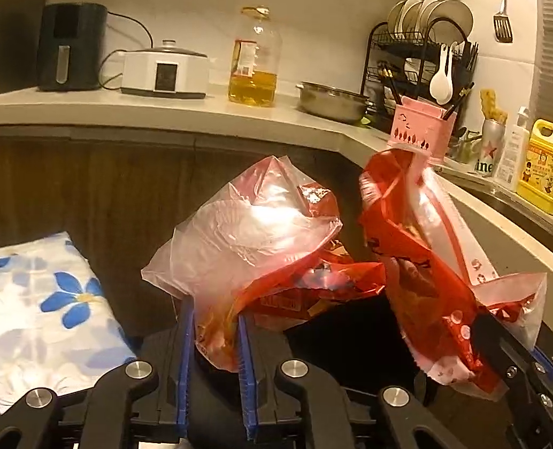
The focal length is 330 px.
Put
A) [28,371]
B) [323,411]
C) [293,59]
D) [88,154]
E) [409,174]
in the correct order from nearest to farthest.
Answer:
[323,411]
[409,174]
[28,371]
[88,154]
[293,59]

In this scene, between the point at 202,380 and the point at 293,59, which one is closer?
the point at 202,380

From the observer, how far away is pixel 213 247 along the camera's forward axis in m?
0.12

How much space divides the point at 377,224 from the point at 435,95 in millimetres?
936

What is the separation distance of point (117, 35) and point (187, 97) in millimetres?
455

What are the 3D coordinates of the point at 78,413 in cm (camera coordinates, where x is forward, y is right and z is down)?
(5.5, -4.2, 4.3)

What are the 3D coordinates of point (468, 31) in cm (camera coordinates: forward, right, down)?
(89.3, 72.7, -67.2)

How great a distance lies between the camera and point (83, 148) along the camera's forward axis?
2.107ft

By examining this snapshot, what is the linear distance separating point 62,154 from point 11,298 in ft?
1.55

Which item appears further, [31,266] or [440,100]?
[440,100]

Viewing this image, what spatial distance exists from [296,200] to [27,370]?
27.0 cm

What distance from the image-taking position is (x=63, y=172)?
25.59 inches

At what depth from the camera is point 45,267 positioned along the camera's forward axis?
0.35m

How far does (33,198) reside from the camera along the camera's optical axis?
0.65 m

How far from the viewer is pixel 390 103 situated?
1.15 metres

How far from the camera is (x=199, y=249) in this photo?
117mm

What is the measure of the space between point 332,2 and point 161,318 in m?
1.34

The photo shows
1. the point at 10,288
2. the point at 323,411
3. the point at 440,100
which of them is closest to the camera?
the point at 323,411

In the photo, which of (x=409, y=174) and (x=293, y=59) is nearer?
(x=409, y=174)

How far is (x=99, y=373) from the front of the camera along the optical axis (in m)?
0.24

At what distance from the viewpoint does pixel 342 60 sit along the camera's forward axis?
1.24 m

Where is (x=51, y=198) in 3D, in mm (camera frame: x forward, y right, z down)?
(666, -539, -67)

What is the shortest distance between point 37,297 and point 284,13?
1256mm
